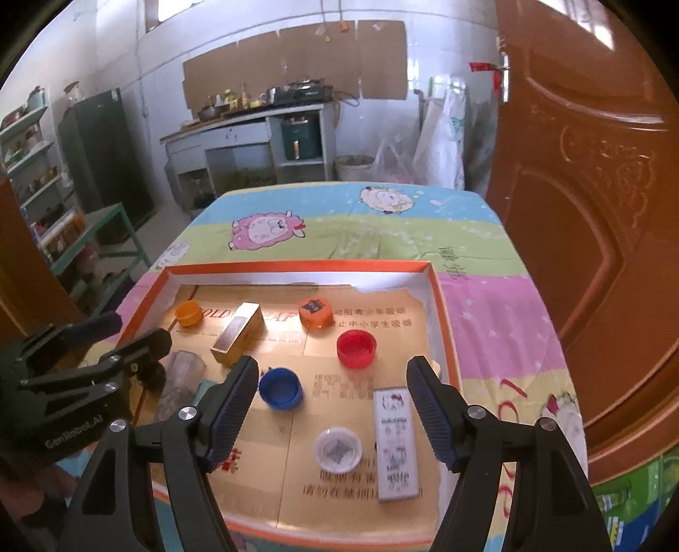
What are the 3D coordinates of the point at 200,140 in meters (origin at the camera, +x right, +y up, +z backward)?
(-0.892, 0.996, -1.364)

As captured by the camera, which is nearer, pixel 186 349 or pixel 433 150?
pixel 186 349

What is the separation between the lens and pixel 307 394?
182 mm

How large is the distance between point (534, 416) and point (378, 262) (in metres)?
0.199

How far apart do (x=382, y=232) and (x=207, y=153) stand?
1.700 metres

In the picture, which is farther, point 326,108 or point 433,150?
point 326,108

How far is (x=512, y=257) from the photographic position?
29.0 centimetres

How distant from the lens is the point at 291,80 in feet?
4.728

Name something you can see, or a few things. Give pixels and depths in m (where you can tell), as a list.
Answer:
- red cap [357,349]: 0.201 m
- clear round lid [338,449]
- white printed box [396,444]: 0.141 m
- dark label [313,305]: 0.229 m
- cloth-covered bench [488,238]: 0.322 m
- orange-rimmed tray [437,293]: 0.210 m

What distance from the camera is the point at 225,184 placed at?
172.2 cm

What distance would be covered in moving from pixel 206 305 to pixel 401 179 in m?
1.130

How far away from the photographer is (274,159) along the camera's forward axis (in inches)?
57.68

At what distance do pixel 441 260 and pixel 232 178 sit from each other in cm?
192.7

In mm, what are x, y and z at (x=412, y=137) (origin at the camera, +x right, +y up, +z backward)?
(557, 1103, -1593)

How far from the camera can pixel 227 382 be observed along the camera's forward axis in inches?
3.70

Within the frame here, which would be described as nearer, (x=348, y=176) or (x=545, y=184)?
(x=545, y=184)

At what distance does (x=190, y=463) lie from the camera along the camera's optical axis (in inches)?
2.07

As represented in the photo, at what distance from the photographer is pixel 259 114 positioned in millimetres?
1226
